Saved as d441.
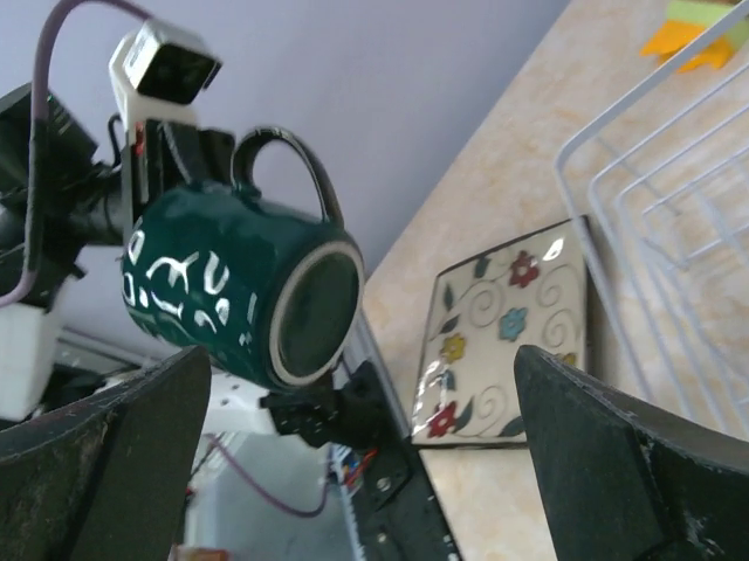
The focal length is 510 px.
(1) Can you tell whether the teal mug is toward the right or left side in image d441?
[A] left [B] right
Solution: [A]
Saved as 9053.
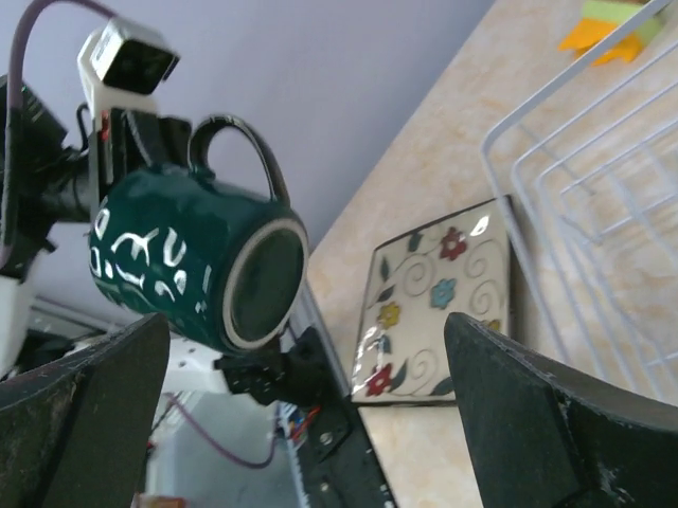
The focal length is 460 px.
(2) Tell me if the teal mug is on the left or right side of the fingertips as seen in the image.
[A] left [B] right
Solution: [A]
